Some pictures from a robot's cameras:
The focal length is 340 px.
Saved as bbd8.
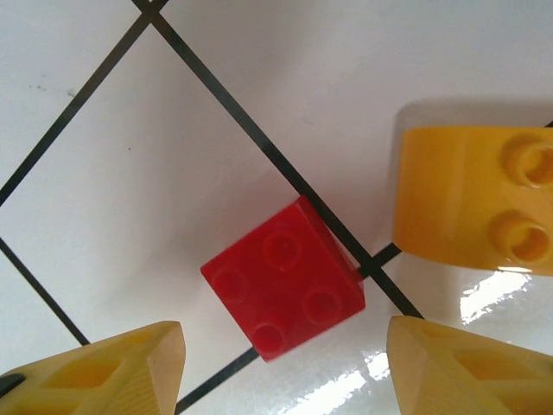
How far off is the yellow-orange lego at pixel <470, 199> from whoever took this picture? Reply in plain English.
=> The range from the camera to the yellow-orange lego at pixel <470, 199> is 7.7 centimetres.
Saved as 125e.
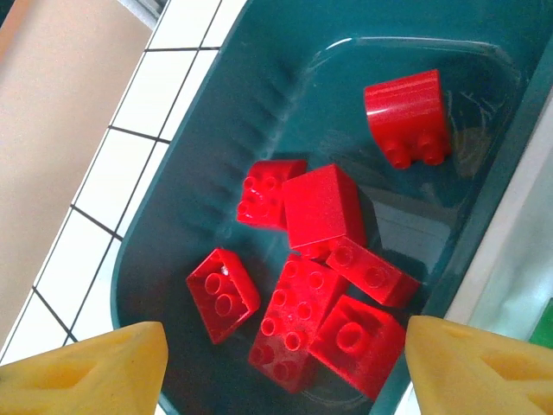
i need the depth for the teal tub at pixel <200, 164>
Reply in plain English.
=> The teal tub at pixel <200, 164> sits 21.0 centimetres from the camera.
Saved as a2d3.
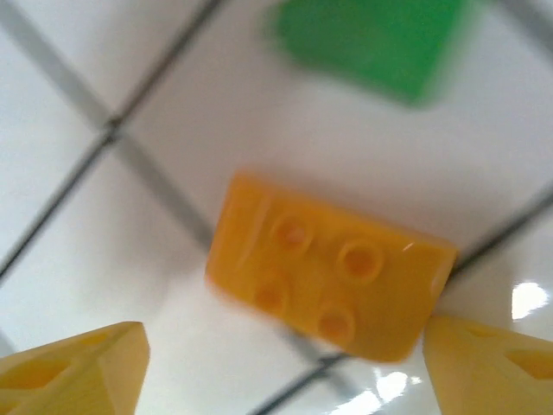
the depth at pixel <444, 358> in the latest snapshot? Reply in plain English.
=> Relative to the camera, pixel <444, 358> in the latest snapshot sits at a depth of 8.2 centimetres.
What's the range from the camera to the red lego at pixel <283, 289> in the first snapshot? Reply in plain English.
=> From where the picture was taken, the red lego at pixel <283, 289> in the first snapshot is about 8.5 centimetres away.
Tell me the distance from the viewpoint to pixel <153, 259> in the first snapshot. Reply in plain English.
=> The distance from the camera to pixel <153, 259> in the first snapshot is 11.4 centimetres.
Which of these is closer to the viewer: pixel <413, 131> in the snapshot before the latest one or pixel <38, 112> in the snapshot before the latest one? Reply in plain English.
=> Of pixel <413, 131> in the snapshot before the latest one and pixel <38, 112> in the snapshot before the latest one, the one in front from the camera's view is pixel <413, 131> in the snapshot before the latest one.
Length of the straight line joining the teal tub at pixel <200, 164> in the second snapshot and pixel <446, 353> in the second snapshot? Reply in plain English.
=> In the real scene, the teal tub at pixel <200, 164> in the second snapshot and pixel <446, 353> in the second snapshot are separated by 17.2 centimetres, point to point.
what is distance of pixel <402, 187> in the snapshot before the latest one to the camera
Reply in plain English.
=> The camera is separated from pixel <402, 187> in the snapshot before the latest one by 18.2 centimetres.
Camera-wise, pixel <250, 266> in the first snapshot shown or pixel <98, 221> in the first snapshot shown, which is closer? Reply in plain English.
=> Between pixel <250, 266> in the first snapshot shown and pixel <98, 221> in the first snapshot shown, the one closer to the camera is pixel <250, 266> in the first snapshot shown.
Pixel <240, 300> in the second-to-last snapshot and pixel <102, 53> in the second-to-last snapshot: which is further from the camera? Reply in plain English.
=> Between pixel <240, 300> in the second-to-last snapshot and pixel <102, 53> in the second-to-last snapshot, the object deeper in the scene is pixel <102, 53> in the second-to-last snapshot.
